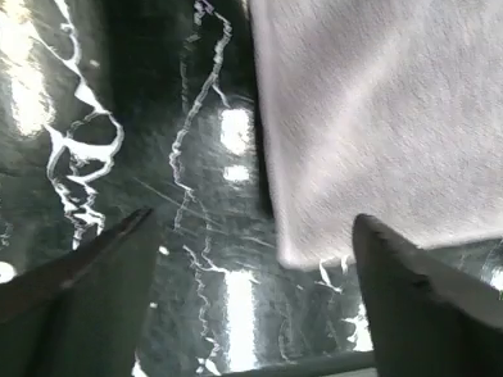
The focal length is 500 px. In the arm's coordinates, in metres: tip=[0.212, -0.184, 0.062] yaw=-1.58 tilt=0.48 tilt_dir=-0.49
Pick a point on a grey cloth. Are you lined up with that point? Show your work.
Grey cloth: pixel (460, 5)
Where the gripper would land: (224, 151)
Offset right in the picture: about 0.093 m
Offset up in the picture: about 0.054 m
Picture right, in the arm's axes = (cos(yaw), sin(yaw)) = (cos(-1.58), sin(-1.58)) = (-0.009, -1.000)
Picture up, in the arm's axes = (-sin(yaw), cos(yaw)) = (1.000, -0.009)
Move = offset right * picture right + offset up * picture up = 0.093 * (-0.009, -1.000) + 0.054 * (1.000, -0.009) = (0.053, -0.093) m
Target = tip + move = (0.212, -0.184) + (0.053, -0.093) = (0.265, -0.277) m
Distance to move = sqrt(0.053^2 + (-0.093)^2) = 0.107 m
Lined up (within 0.02 m)? 0.107 >= 0.02, so no
